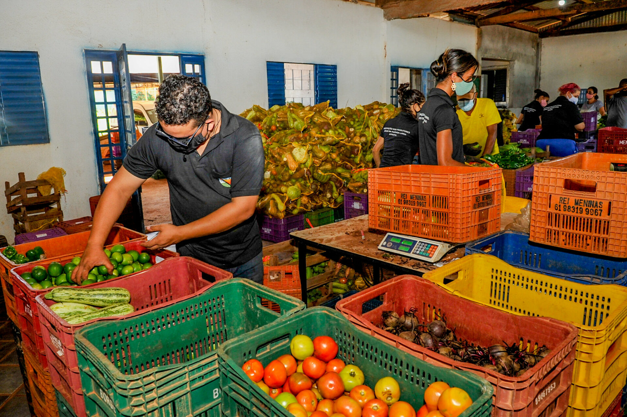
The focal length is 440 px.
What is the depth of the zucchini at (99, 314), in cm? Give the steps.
Opposite edges: (65, 320), (133, 307)
Actual size ≈ 31.7 cm
Size in the image = √((133 - 65)² + (320 - 307)²) = 69 px
Depth = focal length × actual size / size in the image = 440 × 31.7 / 69 = 202.1 cm
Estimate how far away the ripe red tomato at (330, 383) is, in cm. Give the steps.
Opposite edges: (324, 373), (337, 397)
Actual size ≈ 9.5 cm
Size in the image = √((337 - 324)² + (397 - 373)²) = 27 px
Depth = focal length × actual size / size in the image = 440 × 9.5 / 27 = 154.8 cm
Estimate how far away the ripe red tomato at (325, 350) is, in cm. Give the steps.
Opposite edges: (325, 335), (325, 362)
Actual size ≈ 10.0 cm
Size in the image = 362 - 335 = 27 px
Depth = focal length × actual size / size in the image = 440 × 10.0 / 27 = 163.0 cm
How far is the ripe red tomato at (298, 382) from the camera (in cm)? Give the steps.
Opposite edges: (289, 388), (310, 379)
Actual size ≈ 8.4 cm
Size in the image = √((310 - 289)² + (388 - 379)²) = 23 px
Depth = focal length × actual size / size in the image = 440 × 8.4 / 23 = 160.7 cm
